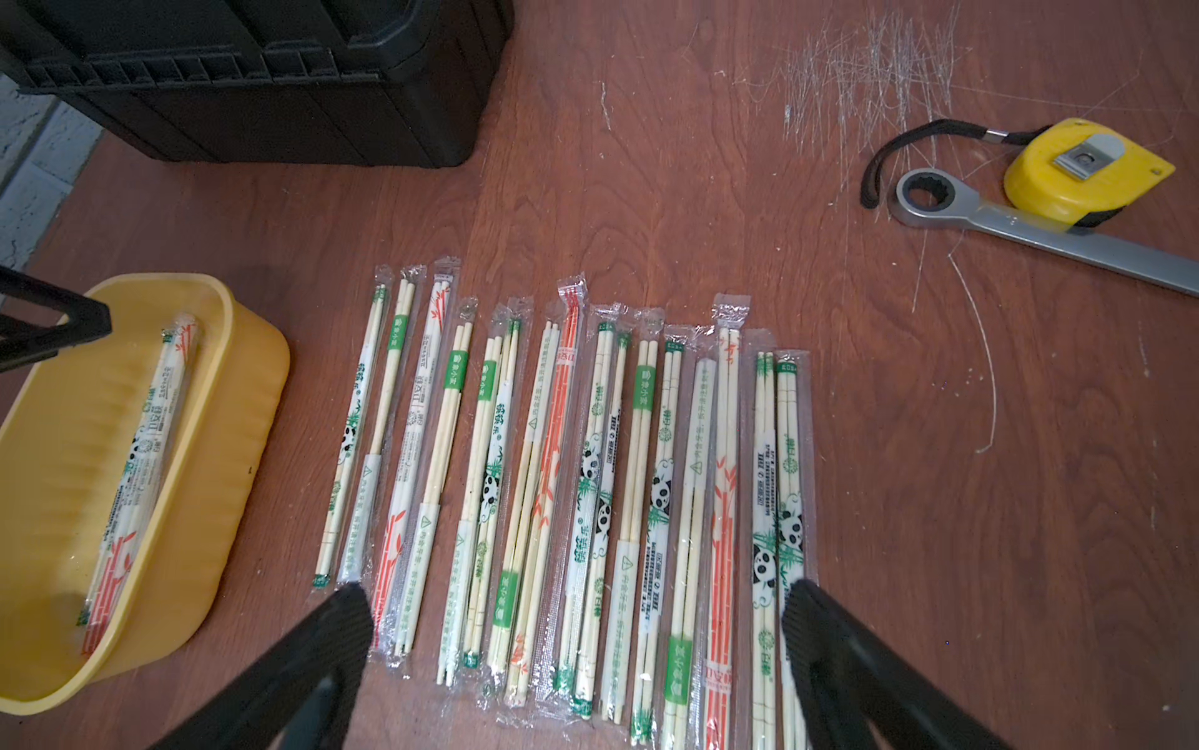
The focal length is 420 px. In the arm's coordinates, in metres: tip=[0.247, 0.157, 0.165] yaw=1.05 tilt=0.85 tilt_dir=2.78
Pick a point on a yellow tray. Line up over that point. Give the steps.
Yellow tray: pixel (239, 347)
Spot straight below the gripper: (632, 575)
Error right in the image ≈ -0.255 m
Error up in the image ≈ 0.126 m
Image right, in the arm's axes = (cos(yaw), sin(yaw)) = (cos(1.05), sin(1.05)) = (0.498, 0.867)
Image up, in the arm's axes = (-sin(yaw), cos(yaw)) = (-0.867, 0.498)
Move = error right × image right + error up × image up = -0.255 × (0.498, 0.867) + 0.126 × (-0.867, 0.498) = (-0.236, -0.158) m
New position = tip + move = (0.247, 0.157) + (-0.236, -0.158) = (0.011, -0.001) m
Length of the move = √((-0.236)² + (-0.158)²) = 0.284 m
Lined up before moving (within 0.02 m)? 0.284 ≥ 0.02, so no
